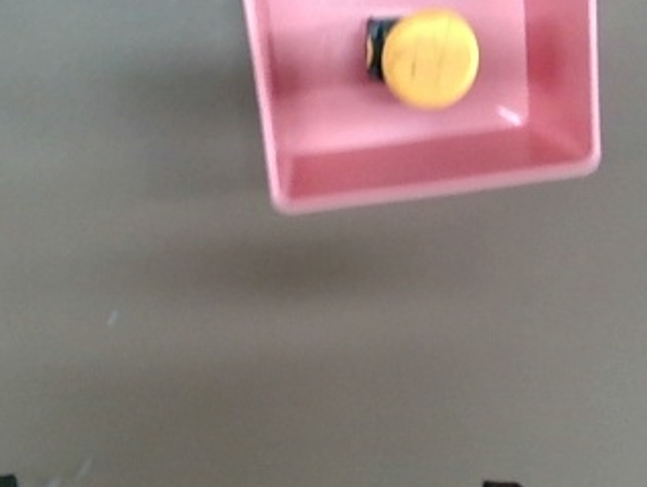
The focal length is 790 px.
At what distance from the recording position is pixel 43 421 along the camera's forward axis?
437mm

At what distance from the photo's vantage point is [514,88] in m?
0.400

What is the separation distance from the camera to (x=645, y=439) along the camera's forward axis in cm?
47.0

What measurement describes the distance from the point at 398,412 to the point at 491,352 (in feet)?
0.207

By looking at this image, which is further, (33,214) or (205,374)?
(205,374)

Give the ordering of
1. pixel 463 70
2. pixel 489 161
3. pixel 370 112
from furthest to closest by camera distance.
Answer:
pixel 370 112
pixel 489 161
pixel 463 70

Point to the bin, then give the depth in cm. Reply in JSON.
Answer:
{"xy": [558, 53], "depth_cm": 36.1}

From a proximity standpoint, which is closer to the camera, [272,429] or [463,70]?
[463,70]

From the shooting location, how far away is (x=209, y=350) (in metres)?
0.432

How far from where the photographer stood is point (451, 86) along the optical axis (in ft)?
1.037

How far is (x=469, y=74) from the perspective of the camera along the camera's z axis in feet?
1.035

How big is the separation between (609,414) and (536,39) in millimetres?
224

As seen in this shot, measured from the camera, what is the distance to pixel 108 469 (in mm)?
449

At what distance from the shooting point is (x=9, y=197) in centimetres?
39.8

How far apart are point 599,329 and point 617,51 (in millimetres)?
154

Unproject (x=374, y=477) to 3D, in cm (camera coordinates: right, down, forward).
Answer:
(2.9, 13.7, 46.4)

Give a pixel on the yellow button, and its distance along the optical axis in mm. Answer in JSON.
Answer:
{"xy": [426, 61], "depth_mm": 312}

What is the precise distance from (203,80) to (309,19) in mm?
60

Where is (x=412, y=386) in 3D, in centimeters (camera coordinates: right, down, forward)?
(5.0, 8.1, 44.8)
